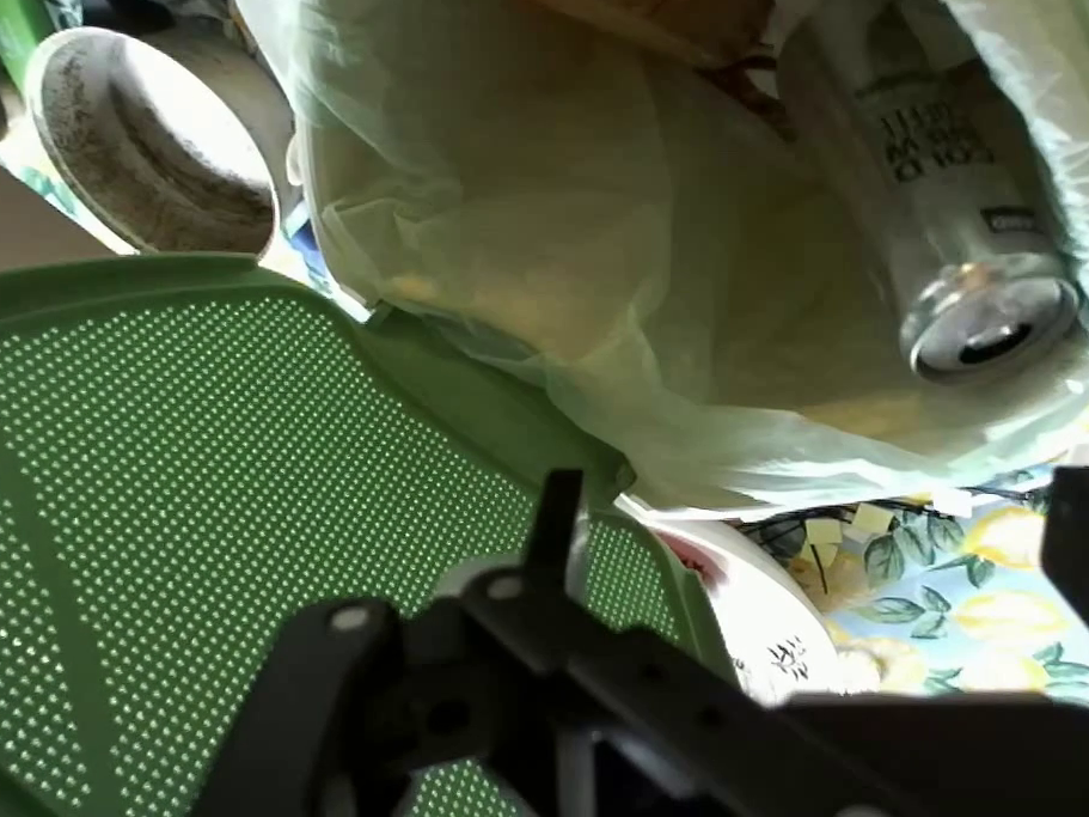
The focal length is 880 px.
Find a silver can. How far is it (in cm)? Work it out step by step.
Pixel: (978, 282)
Edges: (856, 217), (992, 152)
Span in pixels = √((992 - 856)² + (217 - 152)²) = 151 px
Physical span ≈ 4.7 cm
Distance from the camera = focal length · physical span / span in pixels = 880 · 4.7 / 151 = 27.4 cm
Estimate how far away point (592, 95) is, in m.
0.352
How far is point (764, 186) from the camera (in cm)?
41.1
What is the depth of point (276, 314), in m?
0.287
